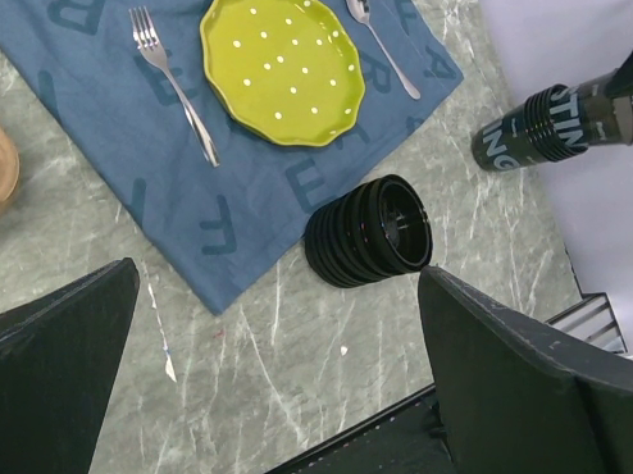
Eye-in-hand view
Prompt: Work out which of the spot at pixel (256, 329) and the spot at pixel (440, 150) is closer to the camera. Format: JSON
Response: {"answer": "spot at pixel (256, 329)"}

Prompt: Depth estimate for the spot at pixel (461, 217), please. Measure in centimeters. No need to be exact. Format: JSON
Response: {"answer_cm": 65}

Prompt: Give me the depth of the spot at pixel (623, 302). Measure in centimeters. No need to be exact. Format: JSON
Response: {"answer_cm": 77}

